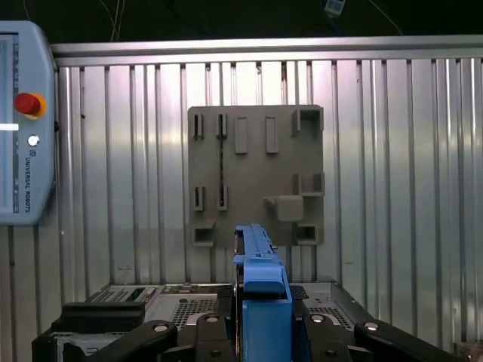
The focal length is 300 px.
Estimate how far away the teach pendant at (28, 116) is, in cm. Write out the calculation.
Real size ~ 29.0 cm
Edge pixels: (28, 22), (28, 224)
Size in pixels = 224 - 22 = 202 px
Depth = focal length * real size / size in pixels = 300 * 29.0 / 202 = 43.1 cm
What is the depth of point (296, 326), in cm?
12.3
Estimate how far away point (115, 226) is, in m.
0.47
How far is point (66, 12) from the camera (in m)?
1.31
